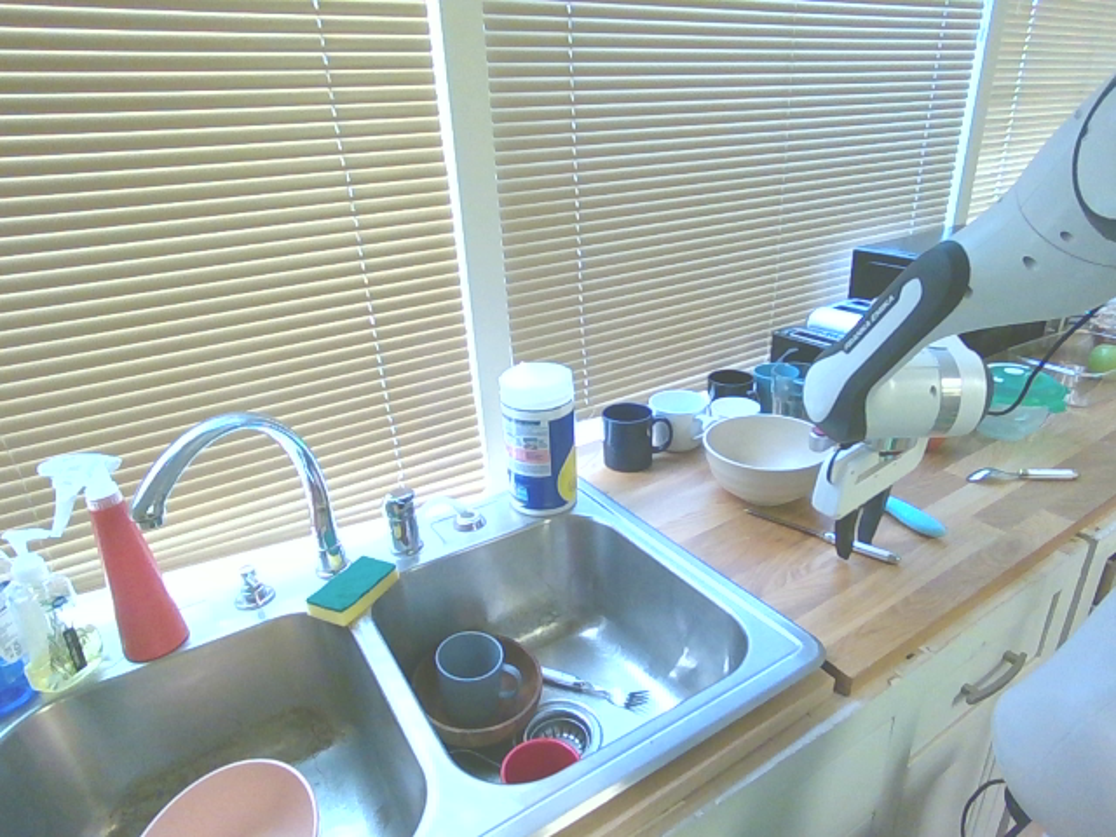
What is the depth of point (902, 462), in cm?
86.9
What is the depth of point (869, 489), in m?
0.834
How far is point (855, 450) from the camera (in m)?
0.806
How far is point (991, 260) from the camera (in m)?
0.513
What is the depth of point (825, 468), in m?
0.789
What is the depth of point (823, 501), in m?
0.807
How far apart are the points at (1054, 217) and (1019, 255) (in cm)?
3.7
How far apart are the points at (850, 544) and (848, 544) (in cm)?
0.5
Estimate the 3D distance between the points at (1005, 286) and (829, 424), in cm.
21.5
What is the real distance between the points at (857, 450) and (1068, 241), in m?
0.376
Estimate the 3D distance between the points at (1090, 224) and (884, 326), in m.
0.171
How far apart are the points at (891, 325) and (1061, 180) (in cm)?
16.4
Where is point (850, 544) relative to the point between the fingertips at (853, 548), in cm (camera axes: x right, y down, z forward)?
-2.2, -1.2, -4.1
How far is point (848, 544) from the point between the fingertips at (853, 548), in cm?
5.3
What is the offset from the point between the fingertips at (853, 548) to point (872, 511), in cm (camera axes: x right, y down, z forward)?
2.2, -5.0, -0.8
